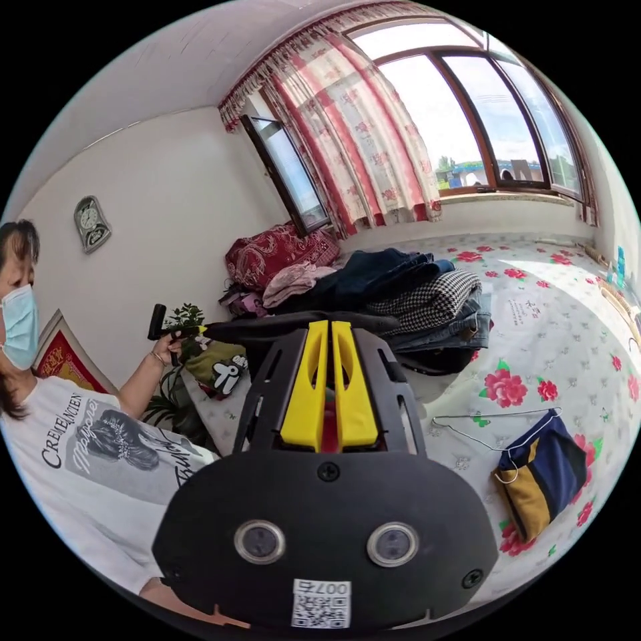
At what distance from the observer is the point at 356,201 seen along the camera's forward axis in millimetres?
1489

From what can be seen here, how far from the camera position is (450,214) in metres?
1.178

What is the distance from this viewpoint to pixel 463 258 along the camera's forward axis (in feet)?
3.337

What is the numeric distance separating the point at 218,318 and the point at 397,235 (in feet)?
5.963

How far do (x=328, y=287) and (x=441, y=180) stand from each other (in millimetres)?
1647

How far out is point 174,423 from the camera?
3.773 feet

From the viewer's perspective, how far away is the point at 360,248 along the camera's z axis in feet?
5.881

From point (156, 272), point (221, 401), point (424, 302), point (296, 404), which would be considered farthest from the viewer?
point (156, 272)

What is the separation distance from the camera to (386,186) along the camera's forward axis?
1264 mm

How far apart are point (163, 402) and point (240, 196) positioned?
2060 mm

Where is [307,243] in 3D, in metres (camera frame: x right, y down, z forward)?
(-0.139, -0.820, 1.715)

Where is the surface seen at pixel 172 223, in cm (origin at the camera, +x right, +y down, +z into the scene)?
(-129.9, -90.8, 117.1)

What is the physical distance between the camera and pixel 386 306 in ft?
1.806

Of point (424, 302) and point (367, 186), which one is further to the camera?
point (367, 186)

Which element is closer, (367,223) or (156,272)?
(156,272)

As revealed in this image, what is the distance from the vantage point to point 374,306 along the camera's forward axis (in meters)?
0.579

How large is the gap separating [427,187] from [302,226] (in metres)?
1.144

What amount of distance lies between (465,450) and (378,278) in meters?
0.524

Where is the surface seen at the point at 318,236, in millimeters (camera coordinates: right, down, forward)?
(-31, -942, 1796)

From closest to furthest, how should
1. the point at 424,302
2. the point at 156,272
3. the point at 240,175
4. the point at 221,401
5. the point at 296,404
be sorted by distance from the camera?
1. the point at 296,404
2. the point at 424,302
3. the point at 221,401
4. the point at 156,272
5. the point at 240,175

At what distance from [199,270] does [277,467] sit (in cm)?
183.1

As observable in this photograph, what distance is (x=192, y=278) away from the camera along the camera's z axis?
1383 millimetres

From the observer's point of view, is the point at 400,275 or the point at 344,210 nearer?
the point at 400,275
